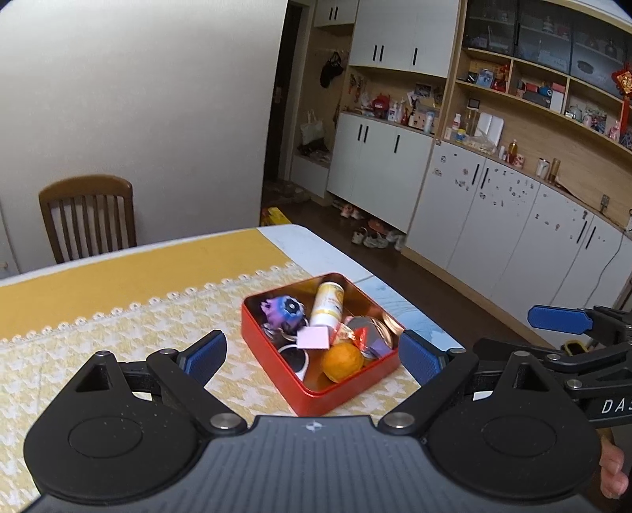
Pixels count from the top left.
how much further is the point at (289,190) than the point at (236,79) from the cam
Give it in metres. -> approx. 1.93 metres
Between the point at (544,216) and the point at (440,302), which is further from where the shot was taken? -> the point at (440,302)
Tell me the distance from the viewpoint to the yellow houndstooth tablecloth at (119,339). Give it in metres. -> approx. 0.36 metres
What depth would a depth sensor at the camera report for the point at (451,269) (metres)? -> approx. 1.97 metres
